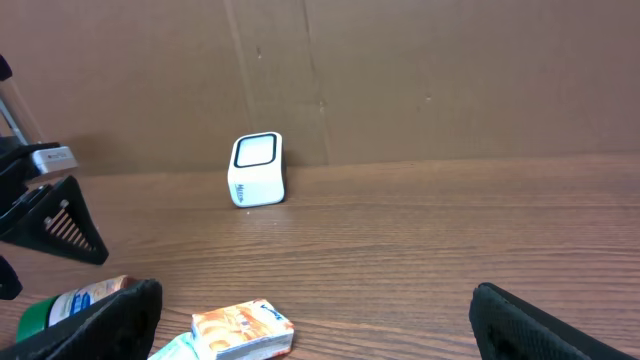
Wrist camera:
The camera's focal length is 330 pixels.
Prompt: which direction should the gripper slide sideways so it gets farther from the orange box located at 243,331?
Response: right

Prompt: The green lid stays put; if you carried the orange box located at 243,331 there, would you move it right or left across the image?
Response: left

